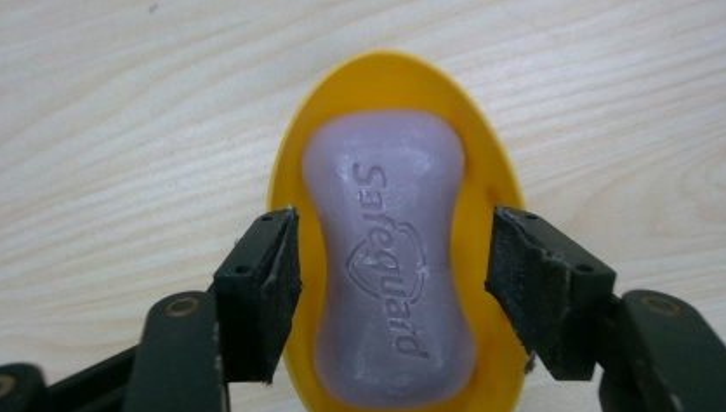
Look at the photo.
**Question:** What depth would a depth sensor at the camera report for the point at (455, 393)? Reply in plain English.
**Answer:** Looks like 4.5 inches.

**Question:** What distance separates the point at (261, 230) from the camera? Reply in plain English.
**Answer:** Somewhere near 3.4 inches.

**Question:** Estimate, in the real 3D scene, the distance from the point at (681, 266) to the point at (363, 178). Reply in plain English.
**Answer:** ~5.9 inches

